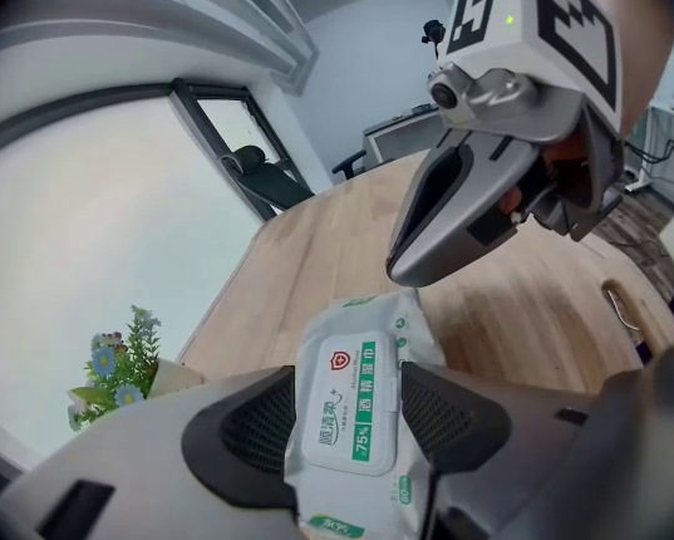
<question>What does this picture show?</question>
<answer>A gripper holds a white and green pack of wet wipes over a wooden table, with another robotic gripper close by.</answer>
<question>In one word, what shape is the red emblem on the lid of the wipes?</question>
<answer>Shield</answer>
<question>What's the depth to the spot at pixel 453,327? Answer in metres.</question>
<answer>0.146 meters.</answer>
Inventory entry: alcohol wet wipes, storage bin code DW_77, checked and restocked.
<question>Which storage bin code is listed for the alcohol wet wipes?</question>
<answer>The storage bin code listed is DW_77.</answer>
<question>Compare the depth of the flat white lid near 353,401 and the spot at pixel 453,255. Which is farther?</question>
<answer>The flat white lid near 353,401.</answer>
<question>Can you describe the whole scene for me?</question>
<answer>In the foreground, a gripper with black textured pads holds a white pack of alcohol wipes with green labels, and a second grey gripper with black and white markers reaches in from the upper right. Below them is a light wooden table, with a small bunch of artificial-looking flowers at the left. Behind it are pale walls, a dark-framed opening and a black office chair.</answer>
